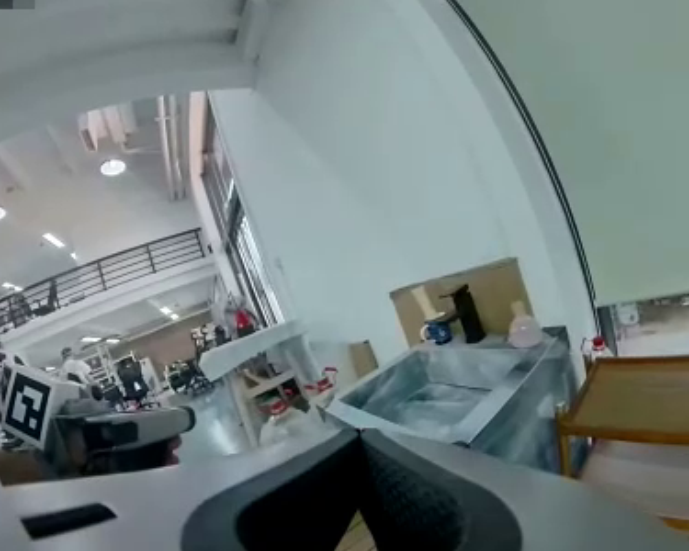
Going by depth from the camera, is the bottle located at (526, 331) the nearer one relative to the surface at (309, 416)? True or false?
true
